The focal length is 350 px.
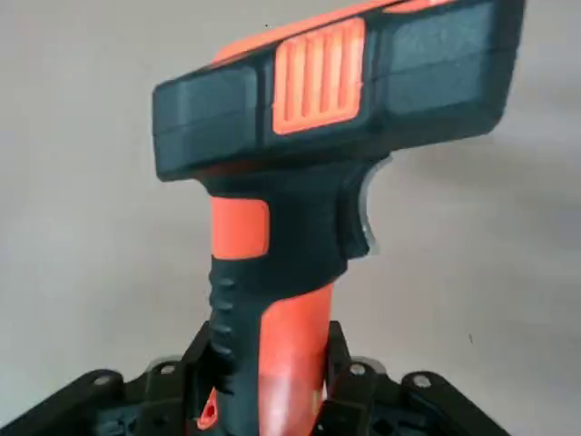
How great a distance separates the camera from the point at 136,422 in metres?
0.08

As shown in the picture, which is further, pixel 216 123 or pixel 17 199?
pixel 17 199

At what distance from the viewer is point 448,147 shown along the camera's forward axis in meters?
0.39

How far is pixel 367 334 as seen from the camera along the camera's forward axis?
0.43 meters

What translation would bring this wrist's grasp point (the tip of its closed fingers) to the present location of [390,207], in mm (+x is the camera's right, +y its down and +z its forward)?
(123, -69, 253)

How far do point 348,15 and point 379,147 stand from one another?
3.2 cm

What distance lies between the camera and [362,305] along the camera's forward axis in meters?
0.43

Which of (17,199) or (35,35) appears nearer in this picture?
(35,35)

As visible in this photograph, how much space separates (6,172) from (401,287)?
690 mm

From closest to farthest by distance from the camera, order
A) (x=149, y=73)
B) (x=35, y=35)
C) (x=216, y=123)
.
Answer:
1. (x=216, y=123)
2. (x=149, y=73)
3. (x=35, y=35)

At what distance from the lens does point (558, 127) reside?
35.0 cm

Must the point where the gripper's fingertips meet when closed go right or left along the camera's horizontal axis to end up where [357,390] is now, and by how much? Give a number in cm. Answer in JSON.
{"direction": "right", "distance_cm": 2.6}

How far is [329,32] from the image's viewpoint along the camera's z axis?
82 mm

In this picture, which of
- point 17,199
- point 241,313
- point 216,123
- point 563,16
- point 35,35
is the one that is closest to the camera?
point 216,123

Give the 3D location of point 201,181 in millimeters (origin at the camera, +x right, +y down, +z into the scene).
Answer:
(-27, -13, 106)

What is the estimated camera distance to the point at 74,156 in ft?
1.85

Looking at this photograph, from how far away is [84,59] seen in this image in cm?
54.5

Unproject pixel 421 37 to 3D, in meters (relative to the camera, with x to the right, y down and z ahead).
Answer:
(0.028, -0.040, 0.076)

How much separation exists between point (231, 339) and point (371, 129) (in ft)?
0.27

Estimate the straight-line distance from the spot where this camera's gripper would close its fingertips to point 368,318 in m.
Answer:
0.30

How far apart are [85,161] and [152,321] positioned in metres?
0.28

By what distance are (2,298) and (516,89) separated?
34.18 inches

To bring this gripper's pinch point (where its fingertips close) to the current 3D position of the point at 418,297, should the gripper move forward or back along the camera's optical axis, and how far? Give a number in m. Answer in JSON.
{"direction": "forward", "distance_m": 0.250}

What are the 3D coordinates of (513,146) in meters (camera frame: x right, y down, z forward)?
(0.231, -0.080, 0.364)

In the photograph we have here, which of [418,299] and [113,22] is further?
[113,22]

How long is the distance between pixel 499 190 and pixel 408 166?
0.320 feet

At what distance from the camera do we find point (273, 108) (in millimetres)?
88
